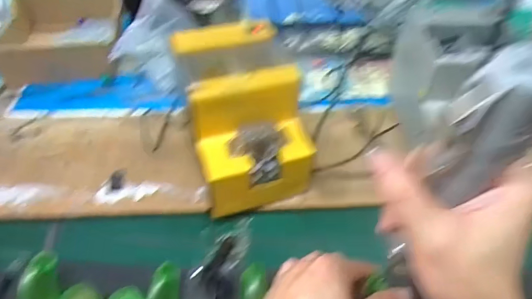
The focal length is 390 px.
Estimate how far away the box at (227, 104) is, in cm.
46.3
